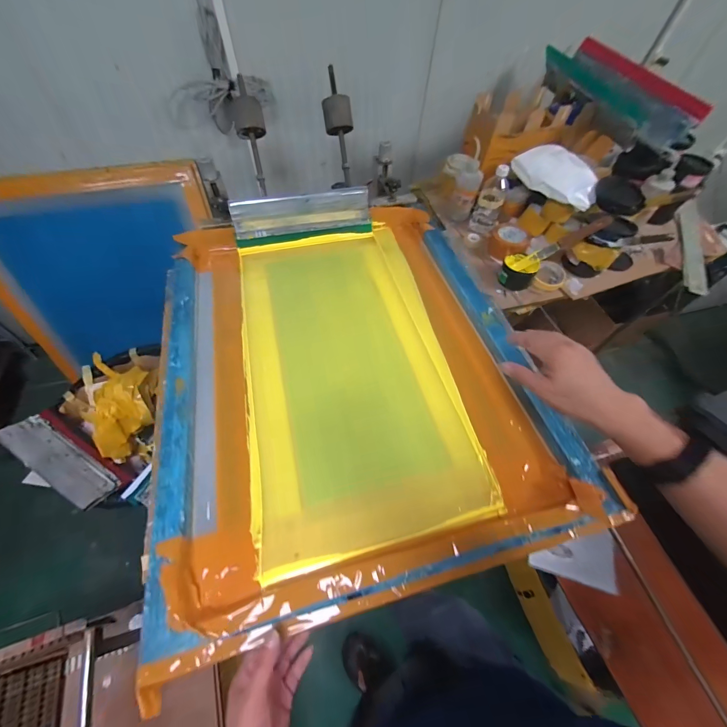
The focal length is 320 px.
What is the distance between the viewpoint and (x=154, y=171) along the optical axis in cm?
113.2

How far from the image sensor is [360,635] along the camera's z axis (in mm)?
1113

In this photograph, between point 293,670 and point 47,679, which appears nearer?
point 293,670

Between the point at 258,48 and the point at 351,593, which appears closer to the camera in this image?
the point at 351,593

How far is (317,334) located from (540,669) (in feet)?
4.848

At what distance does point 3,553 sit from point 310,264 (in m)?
1.438

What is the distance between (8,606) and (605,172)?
2511 millimetres

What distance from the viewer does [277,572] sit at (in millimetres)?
460

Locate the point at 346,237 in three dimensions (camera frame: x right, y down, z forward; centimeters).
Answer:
(-4.7, -35.5, 89.7)

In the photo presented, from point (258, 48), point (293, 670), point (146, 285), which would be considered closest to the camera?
point (293, 670)

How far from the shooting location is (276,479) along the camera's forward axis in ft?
1.749

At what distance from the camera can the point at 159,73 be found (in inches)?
40.59

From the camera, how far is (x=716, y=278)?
67.68 inches

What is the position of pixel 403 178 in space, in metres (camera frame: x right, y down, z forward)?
(0.163, -0.749, 1.289)

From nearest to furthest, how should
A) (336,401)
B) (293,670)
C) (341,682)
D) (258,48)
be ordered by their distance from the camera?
(293,670) < (336,401) < (258,48) < (341,682)

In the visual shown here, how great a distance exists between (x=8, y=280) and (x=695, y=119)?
2311mm

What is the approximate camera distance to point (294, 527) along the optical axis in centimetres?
49.5

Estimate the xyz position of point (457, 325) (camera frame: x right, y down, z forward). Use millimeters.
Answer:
(215, -86, 726)

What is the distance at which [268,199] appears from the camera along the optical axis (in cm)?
81.3

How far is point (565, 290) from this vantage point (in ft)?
2.876

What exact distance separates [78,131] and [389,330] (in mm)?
1269

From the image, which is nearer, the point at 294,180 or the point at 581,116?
the point at 581,116

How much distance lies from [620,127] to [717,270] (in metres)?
1.451
